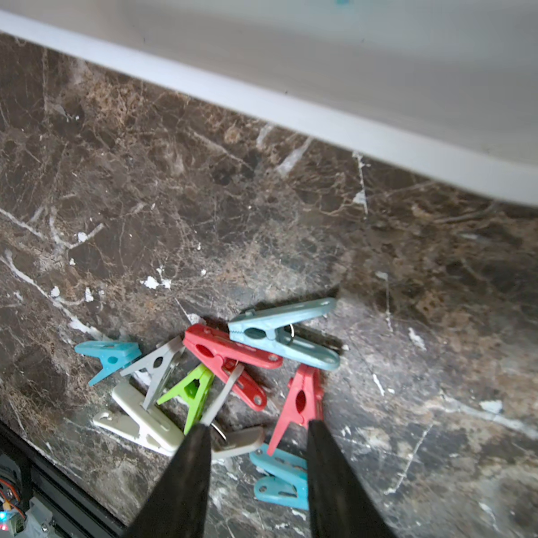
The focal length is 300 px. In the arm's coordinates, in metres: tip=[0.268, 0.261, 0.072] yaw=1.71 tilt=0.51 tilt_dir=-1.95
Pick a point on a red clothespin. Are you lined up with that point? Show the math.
Red clothespin: at (301, 410)
Going straight down, the gripper lands at: (305, 364)
Gap right in the picture ≈ -0.002 m
Gap up in the picture ≈ -0.025 m
Picture right, in the arm's axes = (cos(yaw), sin(yaw)) = (cos(1.71), sin(1.71)) = (-0.139, 0.990)
Picture up, in the arm's axes = (-sin(yaw), cos(yaw)) = (-0.990, -0.139)
Move = gap right * picture right + gap up * picture up = -0.002 * (-0.139, 0.990) + (-0.025) * (-0.990, -0.139) = (0.025, 0.001) m
Target = tip + move = (0.268, 0.261) + (0.025, 0.001) = (0.293, 0.262) m
Length of the move = sqrt(0.025^2 + 0.001^2) = 0.025 m
Lined up (within 0.02 m)? 0.025 >= 0.02, so no
